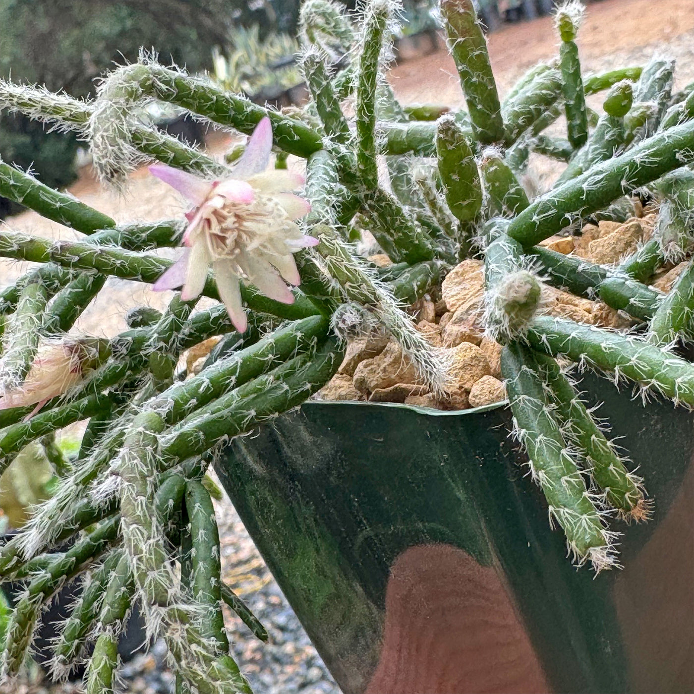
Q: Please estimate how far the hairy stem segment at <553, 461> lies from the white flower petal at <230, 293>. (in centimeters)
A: That's roughly 4.1 cm.
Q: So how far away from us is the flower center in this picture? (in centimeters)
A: It's 12.3 cm away.
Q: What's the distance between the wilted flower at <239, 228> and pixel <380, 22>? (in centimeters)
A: 4.7 cm or so.
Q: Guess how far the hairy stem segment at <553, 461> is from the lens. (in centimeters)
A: 13.4 cm, roughly.
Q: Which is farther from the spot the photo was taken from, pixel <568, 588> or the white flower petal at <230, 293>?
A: Pixel <568, 588> is the more distant one.
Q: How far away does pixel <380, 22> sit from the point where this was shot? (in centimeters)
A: Looks like 15.5 cm.
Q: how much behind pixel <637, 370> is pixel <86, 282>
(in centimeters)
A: I'd say 3.2 cm.
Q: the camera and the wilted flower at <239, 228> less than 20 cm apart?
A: Yes
